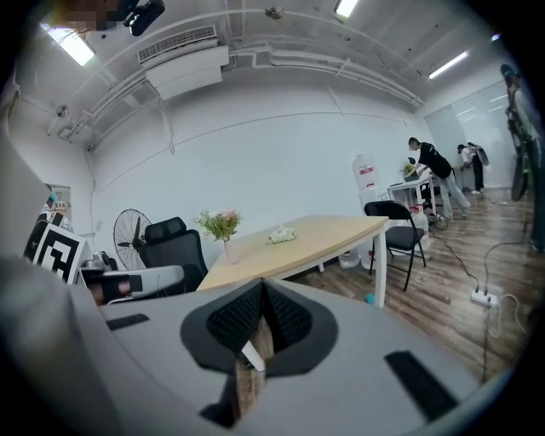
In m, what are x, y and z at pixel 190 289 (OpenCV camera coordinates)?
(-0.619, 0.571, 0.849)

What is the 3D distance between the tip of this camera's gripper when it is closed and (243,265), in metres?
0.516

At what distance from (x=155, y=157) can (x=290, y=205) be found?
6.127 feet

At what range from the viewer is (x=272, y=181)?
1.448 m

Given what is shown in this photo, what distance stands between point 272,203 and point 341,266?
1147mm

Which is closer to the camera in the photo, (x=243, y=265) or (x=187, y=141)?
(x=243, y=265)

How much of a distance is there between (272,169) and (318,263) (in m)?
1.214

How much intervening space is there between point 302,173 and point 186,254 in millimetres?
1489

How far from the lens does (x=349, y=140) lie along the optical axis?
1.548 meters

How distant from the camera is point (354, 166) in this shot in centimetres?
150.6

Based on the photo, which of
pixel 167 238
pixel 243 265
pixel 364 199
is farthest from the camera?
pixel 364 199

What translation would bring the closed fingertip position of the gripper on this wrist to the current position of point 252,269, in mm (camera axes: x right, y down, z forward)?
(-59, 165, 403)

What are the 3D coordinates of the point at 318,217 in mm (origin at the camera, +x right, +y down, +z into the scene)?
(480, 3, 1171)

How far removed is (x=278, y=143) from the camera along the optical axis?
1.441m

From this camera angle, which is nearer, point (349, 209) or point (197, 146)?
point (197, 146)

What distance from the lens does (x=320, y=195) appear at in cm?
151.6

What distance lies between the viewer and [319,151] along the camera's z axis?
1500mm

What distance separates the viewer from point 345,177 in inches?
61.02

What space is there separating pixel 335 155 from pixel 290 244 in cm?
151.7

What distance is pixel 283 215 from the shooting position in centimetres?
147.2

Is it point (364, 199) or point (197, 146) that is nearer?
point (197, 146)

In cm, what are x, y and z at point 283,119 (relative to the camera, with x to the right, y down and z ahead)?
(20.5, -128.0, 143.9)

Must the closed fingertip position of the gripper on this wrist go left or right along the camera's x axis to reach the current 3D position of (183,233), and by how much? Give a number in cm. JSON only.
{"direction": "left", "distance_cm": 72.6}

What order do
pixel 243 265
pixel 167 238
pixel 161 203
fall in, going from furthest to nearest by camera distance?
pixel 161 203 → pixel 167 238 → pixel 243 265

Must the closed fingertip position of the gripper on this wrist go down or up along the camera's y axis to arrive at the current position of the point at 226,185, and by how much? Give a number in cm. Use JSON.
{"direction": "up", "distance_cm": 41.6}

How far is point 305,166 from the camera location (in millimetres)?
1485

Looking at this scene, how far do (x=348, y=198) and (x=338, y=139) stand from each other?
86.7 centimetres
